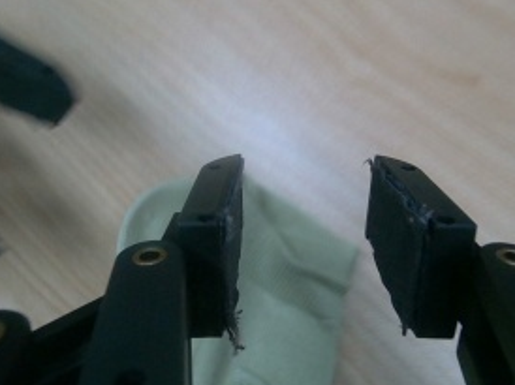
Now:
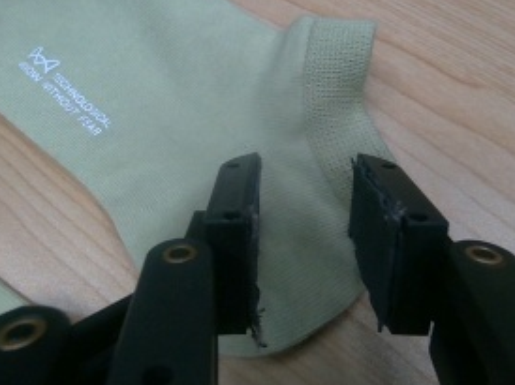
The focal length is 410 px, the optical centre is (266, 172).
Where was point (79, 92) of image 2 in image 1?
hidden
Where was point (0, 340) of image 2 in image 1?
on the gripper
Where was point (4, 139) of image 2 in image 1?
hidden
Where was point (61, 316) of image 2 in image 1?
on the gripper
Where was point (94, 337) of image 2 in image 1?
on the gripper
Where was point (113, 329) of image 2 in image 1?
on the gripper
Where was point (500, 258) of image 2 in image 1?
on the gripper
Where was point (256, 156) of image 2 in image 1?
on the gripper
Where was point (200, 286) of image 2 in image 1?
on the gripper
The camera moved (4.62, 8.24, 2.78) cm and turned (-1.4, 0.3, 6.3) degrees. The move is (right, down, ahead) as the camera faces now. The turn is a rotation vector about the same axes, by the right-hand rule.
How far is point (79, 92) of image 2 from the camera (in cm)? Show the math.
Match in image 1: hidden, so can't triangulate
Estimated depth: about 13.2 cm
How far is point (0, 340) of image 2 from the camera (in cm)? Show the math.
Match in image 1: it moves with the camera, so can't triangulate
Estimated depth: about 5.5 cm
